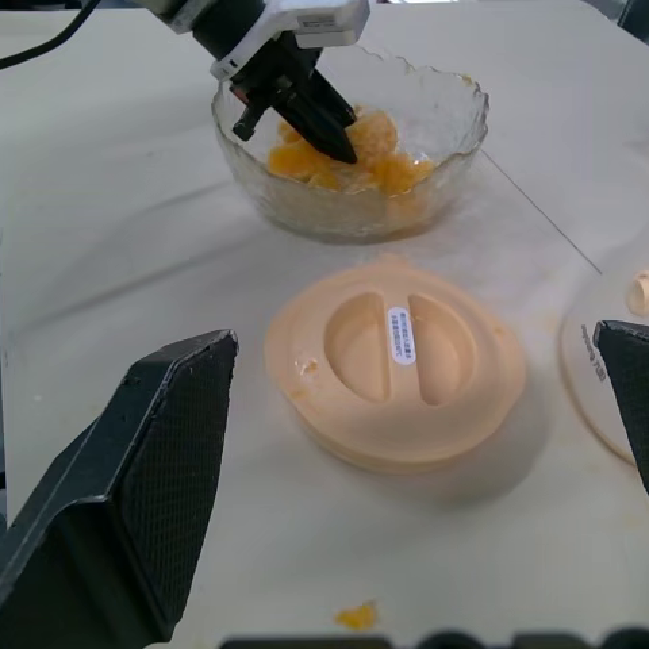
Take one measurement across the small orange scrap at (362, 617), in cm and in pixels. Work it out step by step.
Real size ≈ 1.6 cm
Edge pixels: (340, 625), (377, 612)
Size in pixels = √((377 − 340)² + (625 − 612)²) = 39 px
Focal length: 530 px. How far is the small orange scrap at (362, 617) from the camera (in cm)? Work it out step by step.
Depth = focal length × real size ÷ size in pixels = 530 × 1.6 ÷ 39 = 21.7 cm
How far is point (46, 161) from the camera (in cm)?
40.0
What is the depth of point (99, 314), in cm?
31.0
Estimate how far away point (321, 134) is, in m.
0.36
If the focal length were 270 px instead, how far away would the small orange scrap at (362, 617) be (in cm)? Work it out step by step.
Depth = focal length × real size ÷ size in pixels = 270 × 1.6 ÷ 39 = 11.1 cm
